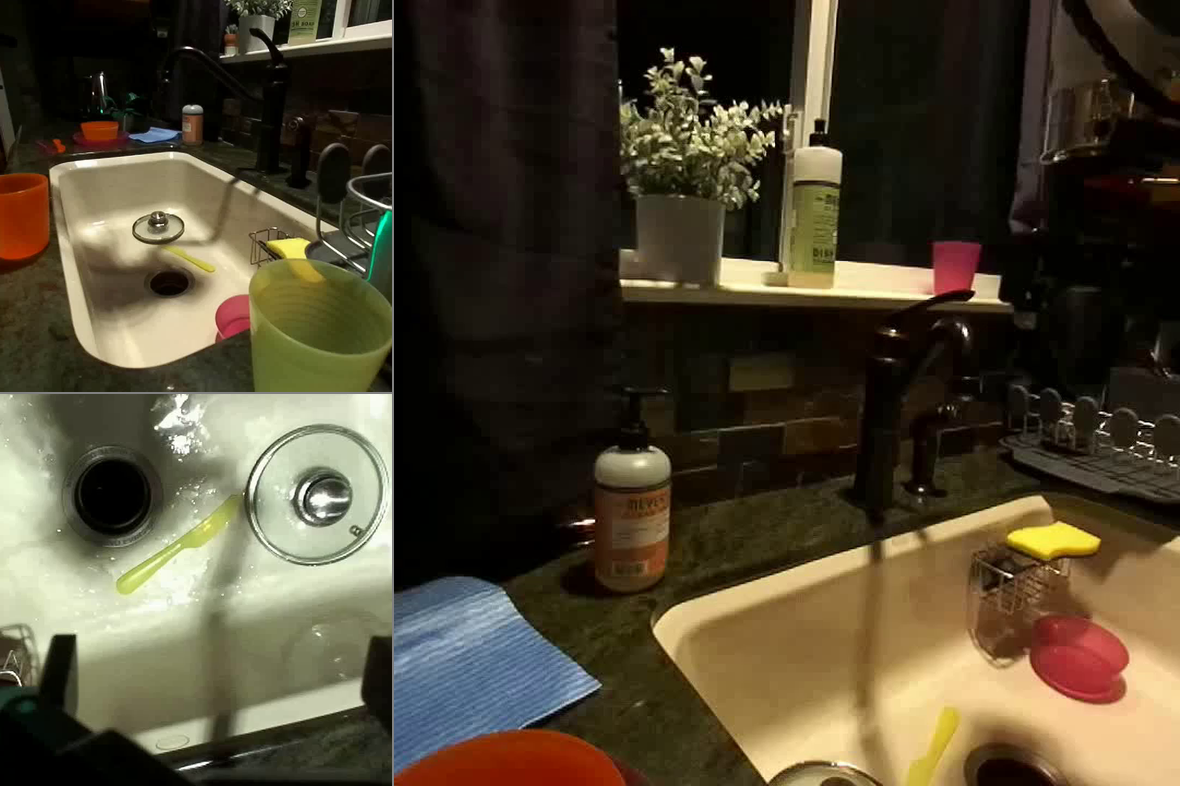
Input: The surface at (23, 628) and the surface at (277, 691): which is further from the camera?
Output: The surface at (23, 628)
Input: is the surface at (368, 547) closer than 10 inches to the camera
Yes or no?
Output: No
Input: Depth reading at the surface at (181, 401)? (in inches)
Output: 23.3 inches
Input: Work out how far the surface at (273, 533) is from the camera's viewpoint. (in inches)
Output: 25.5 inches
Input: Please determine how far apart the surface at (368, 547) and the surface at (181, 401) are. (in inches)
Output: 11.1 inches
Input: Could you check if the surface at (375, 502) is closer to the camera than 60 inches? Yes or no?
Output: Yes
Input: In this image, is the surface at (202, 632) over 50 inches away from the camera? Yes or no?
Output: No
